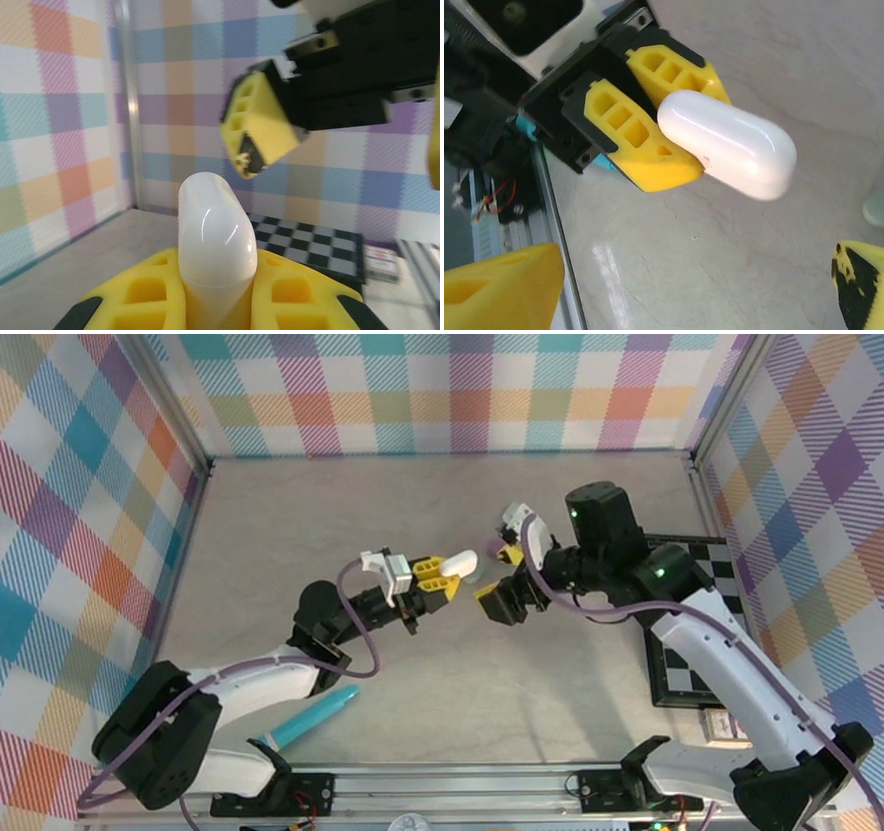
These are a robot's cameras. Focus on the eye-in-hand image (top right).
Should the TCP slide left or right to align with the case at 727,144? right
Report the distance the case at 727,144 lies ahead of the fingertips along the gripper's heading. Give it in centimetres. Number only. 2.9
